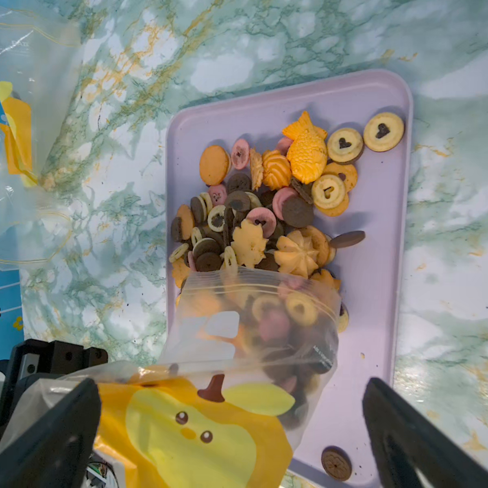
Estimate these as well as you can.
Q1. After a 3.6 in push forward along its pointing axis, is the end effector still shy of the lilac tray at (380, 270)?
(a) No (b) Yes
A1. b

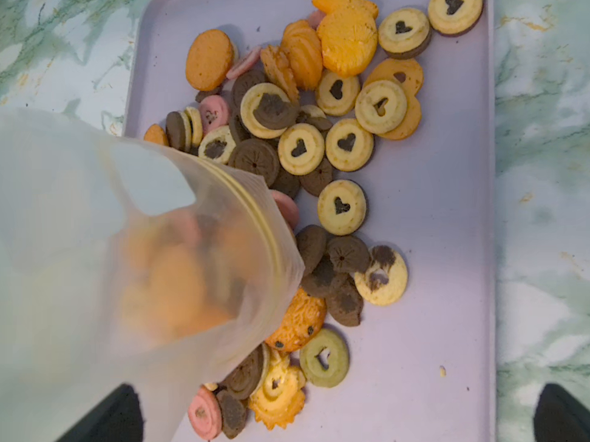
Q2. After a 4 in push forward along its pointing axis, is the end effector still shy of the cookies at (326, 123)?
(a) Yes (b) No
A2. a

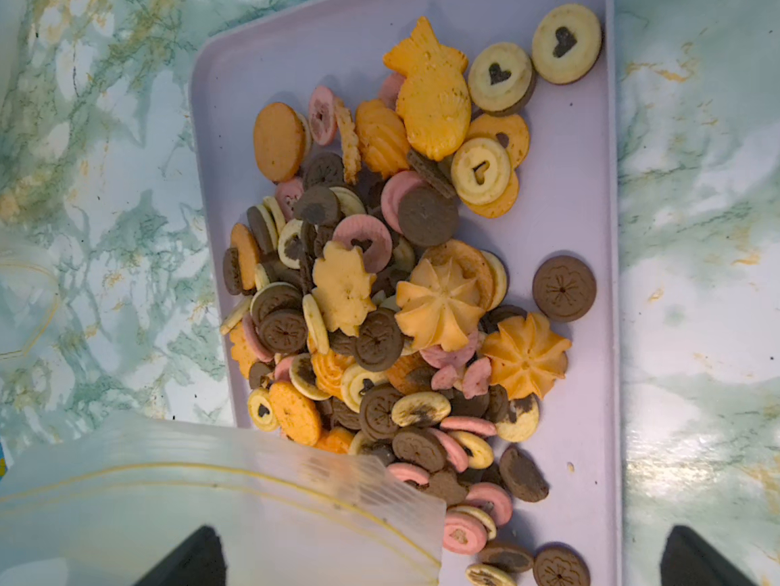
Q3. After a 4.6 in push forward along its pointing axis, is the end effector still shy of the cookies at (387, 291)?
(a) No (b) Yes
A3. b

